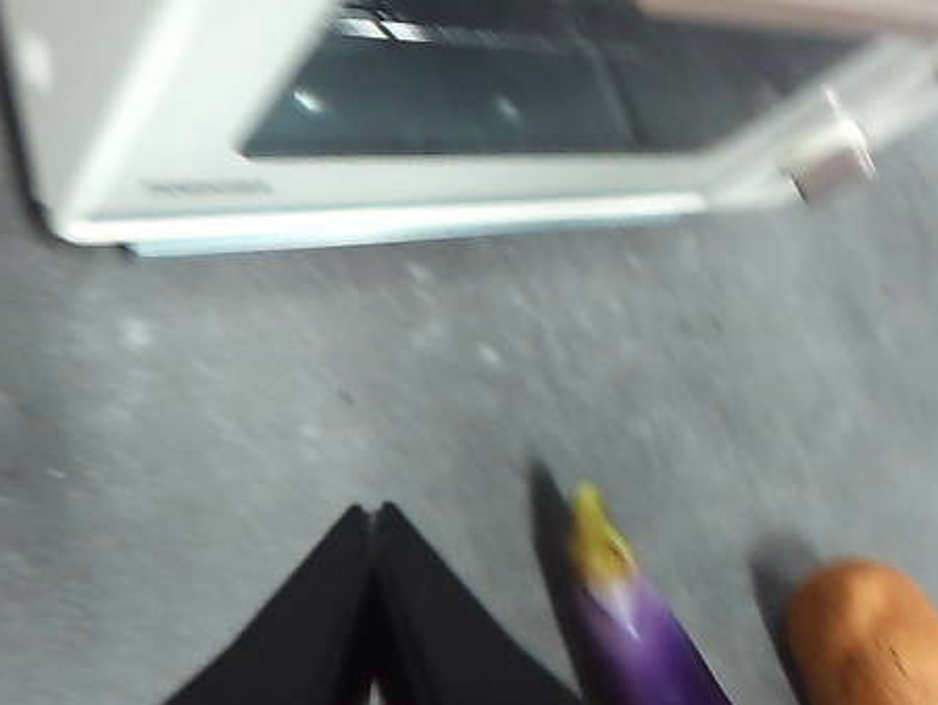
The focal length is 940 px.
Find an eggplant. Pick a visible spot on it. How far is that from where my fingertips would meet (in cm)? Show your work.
Where the fingertips would meet: pixel (381, 529), depth ≈ 12.3 cm
Eggplant: pixel (651, 655), depth ≈ 34.1 cm
Forward = object depth − fingertip depth = 34.1 − 12.3 = 21.8 cm
Right of the fingertips ≈ 9.8 cm
Down from the fingertips ≈ 9.7 cm
Distance = √(forward² + right² + down²) = √(21.8² + 9.8² + 9.7²) = 25.8 cm
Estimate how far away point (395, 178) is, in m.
0.327
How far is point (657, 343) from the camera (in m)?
0.437
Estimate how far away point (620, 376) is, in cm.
41.7
